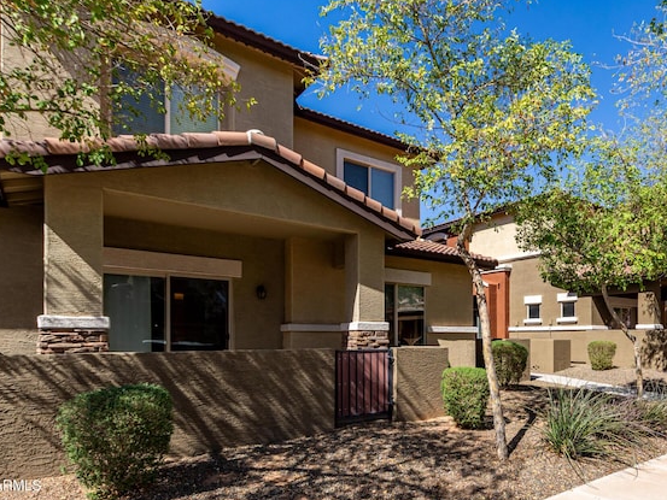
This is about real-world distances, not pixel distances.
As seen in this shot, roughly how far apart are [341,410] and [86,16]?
7.56m

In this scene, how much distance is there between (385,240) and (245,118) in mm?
4346

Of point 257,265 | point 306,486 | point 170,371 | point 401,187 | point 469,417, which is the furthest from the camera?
point 401,187

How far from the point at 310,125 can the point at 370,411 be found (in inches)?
314

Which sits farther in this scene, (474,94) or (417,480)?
(474,94)

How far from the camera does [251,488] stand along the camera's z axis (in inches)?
220

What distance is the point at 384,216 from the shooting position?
9.95m

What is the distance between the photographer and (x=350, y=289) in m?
9.93

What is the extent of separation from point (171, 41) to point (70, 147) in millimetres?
2497

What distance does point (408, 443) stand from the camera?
7393 millimetres

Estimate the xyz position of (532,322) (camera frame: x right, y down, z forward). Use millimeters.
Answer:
(10106, 3672, 24281)

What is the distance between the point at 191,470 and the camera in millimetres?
6168

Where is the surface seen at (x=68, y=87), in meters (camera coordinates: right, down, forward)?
(-3.11, -1.91, 5.70)

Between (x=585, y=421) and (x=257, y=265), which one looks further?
(x=257, y=265)

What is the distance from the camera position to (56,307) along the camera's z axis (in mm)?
6691

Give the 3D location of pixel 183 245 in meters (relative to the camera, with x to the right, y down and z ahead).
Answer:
(-3.06, -0.10, 9.92)

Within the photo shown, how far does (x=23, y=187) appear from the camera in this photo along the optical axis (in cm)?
728

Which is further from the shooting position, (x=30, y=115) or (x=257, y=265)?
(x=257, y=265)

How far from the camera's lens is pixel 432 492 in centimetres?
559

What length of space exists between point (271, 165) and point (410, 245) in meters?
5.92

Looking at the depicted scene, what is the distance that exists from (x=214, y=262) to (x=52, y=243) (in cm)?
369

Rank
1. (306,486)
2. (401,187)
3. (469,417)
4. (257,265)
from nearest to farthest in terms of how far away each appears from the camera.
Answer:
(306,486), (469,417), (257,265), (401,187)

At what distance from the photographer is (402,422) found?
8.98 metres
